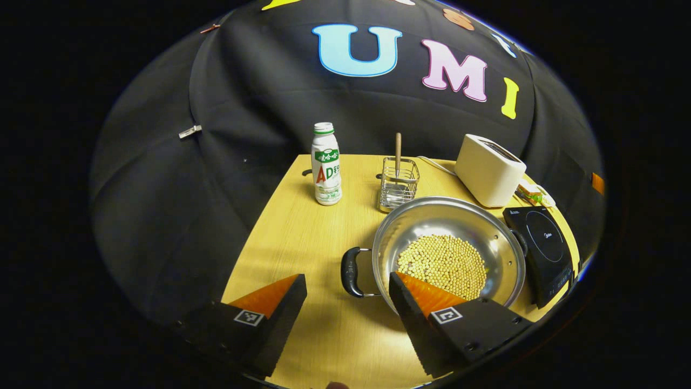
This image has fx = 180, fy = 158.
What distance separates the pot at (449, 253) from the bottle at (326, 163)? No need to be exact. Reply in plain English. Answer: Around 30 centimeters.
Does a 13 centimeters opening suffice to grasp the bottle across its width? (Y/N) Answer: Y
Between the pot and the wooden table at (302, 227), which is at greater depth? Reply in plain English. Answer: Looks like the wooden table.
